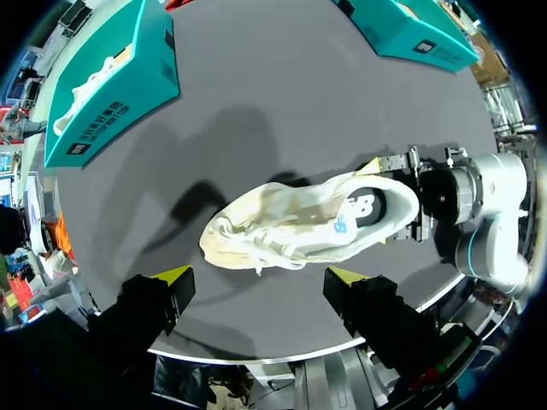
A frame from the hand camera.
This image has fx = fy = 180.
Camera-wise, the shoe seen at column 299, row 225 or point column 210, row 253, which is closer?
The shoe seen at column 299, row 225

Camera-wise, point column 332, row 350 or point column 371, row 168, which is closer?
Point column 371, row 168

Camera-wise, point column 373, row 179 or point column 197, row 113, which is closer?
Point column 373, row 179

